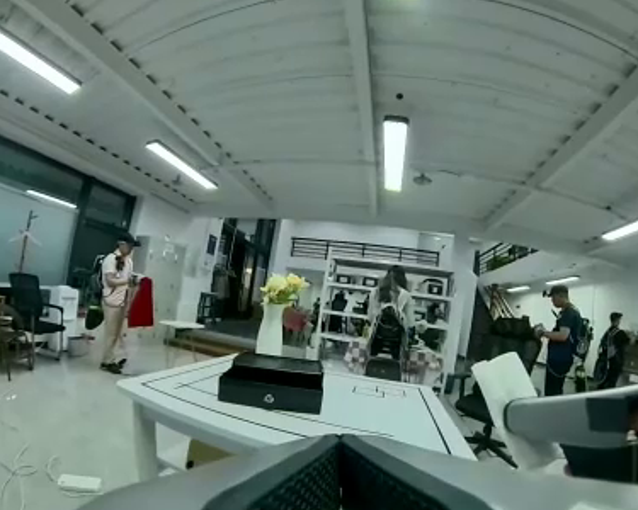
- I want to know how far the spot at 381,354 is from the camera.
A: 0.75 m
B: 1.20 m
C: 1.92 m
- C: 1.92 m
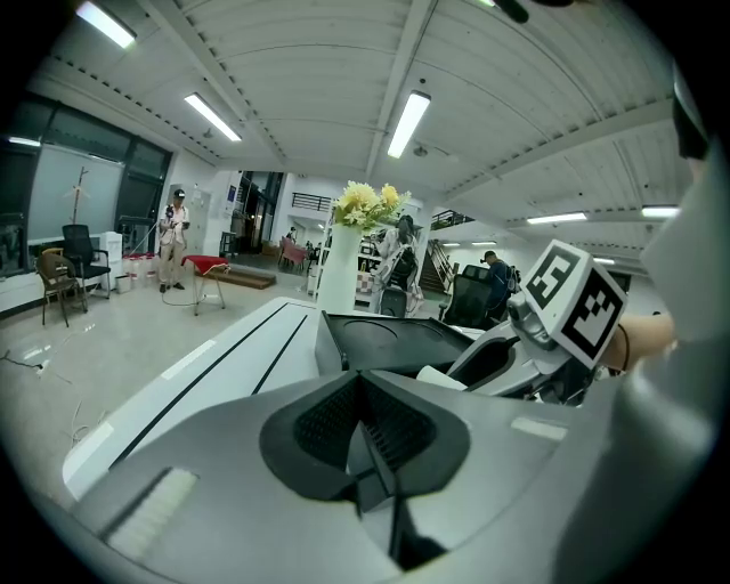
- I want to know how far the spot at 378,212 is from the camera.
A: 0.36 m
B: 0.20 m
C: 0.11 m
- A: 0.36 m
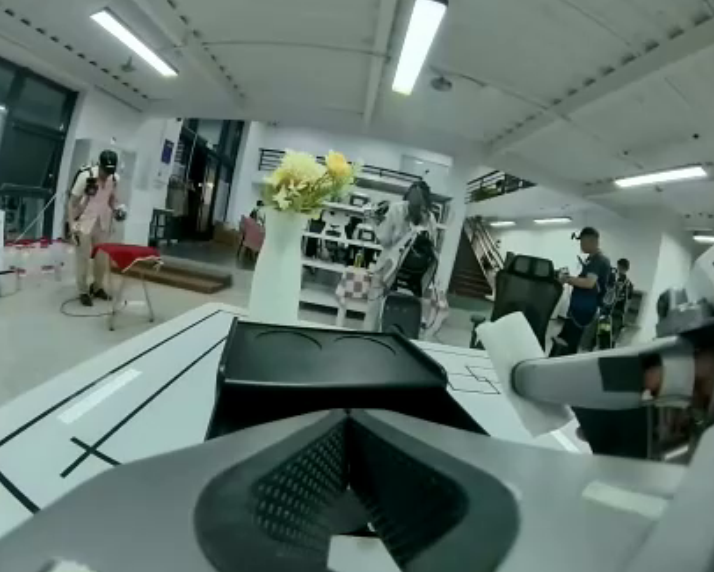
- I want to know how far the spot at 282,139 is from the camera.
A: 7.98 m
B: 4.45 m
- B: 4.45 m
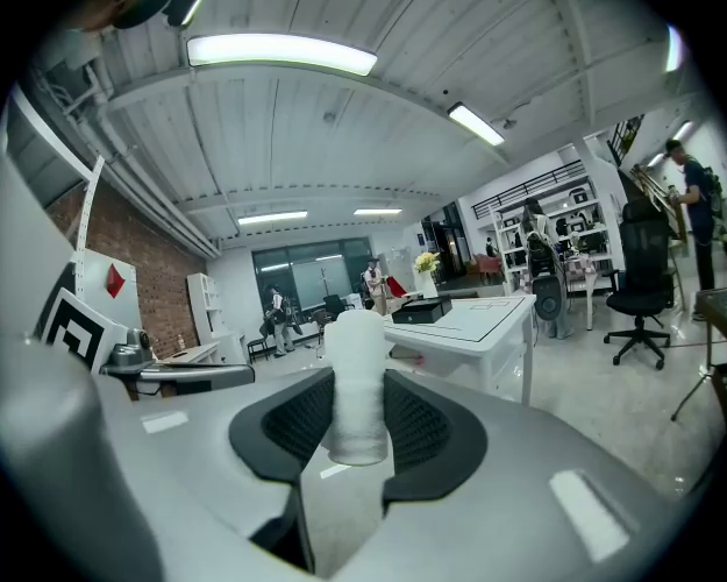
- I want to know how far the spot at 263,261 is from the camera.
A: 1.97 m
B: 4.31 m
C: 2.91 m
- B: 4.31 m
